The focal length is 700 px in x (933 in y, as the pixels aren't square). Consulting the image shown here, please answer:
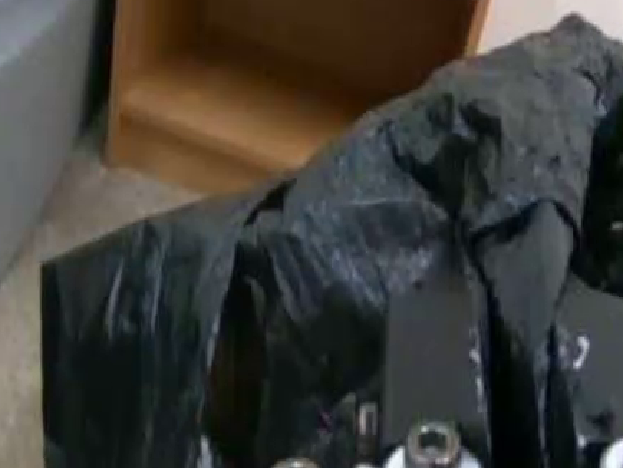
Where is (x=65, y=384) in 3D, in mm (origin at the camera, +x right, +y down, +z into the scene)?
(-53, 25, 164)

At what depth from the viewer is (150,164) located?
920 mm

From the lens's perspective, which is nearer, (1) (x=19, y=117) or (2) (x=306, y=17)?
(1) (x=19, y=117)

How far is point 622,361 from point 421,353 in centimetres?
3.0

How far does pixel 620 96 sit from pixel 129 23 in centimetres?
77.3

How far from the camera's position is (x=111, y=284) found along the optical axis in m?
0.16

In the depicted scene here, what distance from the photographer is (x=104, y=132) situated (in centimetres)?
96.7

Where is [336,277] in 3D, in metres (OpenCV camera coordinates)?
(0.005, 0.006, 0.132)

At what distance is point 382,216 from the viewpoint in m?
0.14

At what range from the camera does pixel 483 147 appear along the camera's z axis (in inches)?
5.29

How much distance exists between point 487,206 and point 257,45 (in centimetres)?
104.0

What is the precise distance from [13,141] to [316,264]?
618 millimetres

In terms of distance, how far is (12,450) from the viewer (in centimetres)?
59.7

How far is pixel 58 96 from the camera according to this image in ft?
2.56

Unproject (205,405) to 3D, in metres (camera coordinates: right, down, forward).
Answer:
(-0.019, 0.024, 0.135)

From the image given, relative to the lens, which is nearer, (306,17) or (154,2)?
(154,2)

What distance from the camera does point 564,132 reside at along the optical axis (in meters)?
0.14

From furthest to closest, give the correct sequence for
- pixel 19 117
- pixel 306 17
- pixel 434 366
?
1. pixel 306 17
2. pixel 19 117
3. pixel 434 366

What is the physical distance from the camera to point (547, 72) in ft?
0.50

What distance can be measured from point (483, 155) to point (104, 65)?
850 mm

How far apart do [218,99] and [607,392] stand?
90.5 cm

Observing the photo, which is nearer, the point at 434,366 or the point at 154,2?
the point at 434,366

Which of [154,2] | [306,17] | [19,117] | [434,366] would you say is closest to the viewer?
[434,366]
